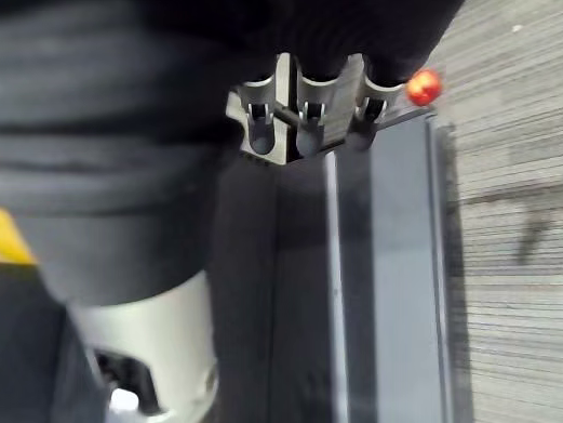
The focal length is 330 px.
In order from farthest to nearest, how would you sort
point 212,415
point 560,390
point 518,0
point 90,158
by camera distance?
point 518,0 → point 560,390 → point 212,415 → point 90,158

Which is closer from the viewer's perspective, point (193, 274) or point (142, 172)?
point (142, 172)

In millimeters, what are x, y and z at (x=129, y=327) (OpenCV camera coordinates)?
(-34, 25, 70)

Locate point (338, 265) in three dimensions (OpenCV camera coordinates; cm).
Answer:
(9.4, 8.9, 54.3)

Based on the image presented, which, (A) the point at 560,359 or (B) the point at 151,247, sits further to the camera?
(A) the point at 560,359

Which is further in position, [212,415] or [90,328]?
[212,415]

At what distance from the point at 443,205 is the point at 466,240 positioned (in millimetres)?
137

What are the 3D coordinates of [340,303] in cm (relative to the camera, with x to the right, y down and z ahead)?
(9.4, 14.6, 52.6)

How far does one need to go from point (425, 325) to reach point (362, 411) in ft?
0.515

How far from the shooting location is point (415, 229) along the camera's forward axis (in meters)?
0.474

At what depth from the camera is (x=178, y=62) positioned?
4.6cm

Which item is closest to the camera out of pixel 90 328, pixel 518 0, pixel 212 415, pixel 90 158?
pixel 90 158

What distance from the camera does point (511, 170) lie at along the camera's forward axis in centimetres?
53.2

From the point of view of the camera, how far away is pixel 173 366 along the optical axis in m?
0.081

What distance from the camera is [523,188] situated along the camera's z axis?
20.37 inches

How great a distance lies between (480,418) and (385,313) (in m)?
0.210

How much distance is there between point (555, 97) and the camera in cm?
51.3

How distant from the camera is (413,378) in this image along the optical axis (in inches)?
17.17

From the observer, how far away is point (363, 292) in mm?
507

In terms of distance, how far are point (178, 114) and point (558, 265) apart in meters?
0.587

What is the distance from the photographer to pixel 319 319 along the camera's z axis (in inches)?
21.42

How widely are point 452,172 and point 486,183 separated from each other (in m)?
0.056
